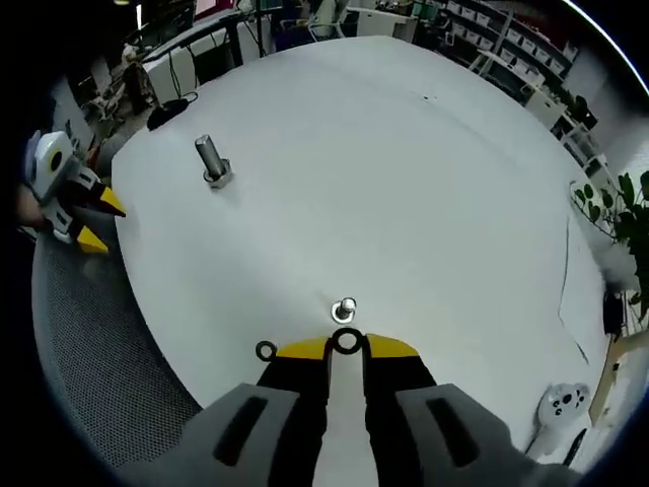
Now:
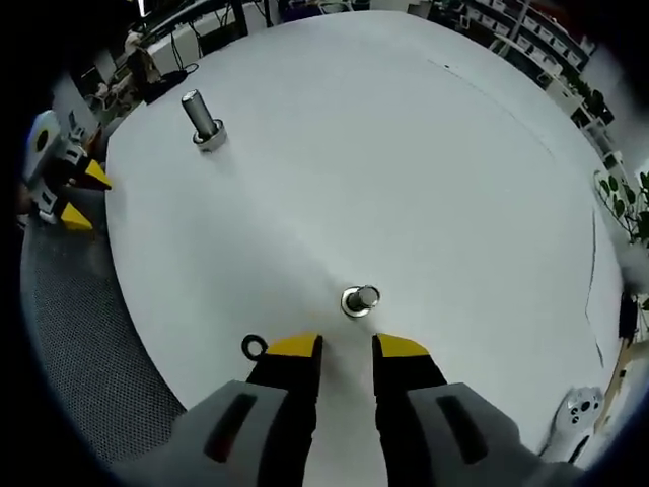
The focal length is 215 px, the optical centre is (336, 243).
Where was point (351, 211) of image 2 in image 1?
[337, 242]
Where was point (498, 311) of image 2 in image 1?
[462, 318]
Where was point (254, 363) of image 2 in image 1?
[266, 364]
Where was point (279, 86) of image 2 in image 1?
[275, 126]
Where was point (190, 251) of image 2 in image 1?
[206, 273]
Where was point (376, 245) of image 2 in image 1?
[357, 268]
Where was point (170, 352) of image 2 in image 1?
[189, 358]
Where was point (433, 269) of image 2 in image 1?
[402, 285]
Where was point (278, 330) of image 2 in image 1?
[282, 335]
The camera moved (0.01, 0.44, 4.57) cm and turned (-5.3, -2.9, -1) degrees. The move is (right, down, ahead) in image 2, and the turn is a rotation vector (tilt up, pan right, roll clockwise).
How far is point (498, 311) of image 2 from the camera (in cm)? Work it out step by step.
Match in image 1: (462, 318)
Lens distortion: too large to triangulate
Estimated depth ≈ 13.3 cm
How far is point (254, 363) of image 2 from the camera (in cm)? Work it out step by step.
Match in image 1: (266, 364)
Lens distortion: too large to triangulate
Estimated depth ≈ 12.3 cm
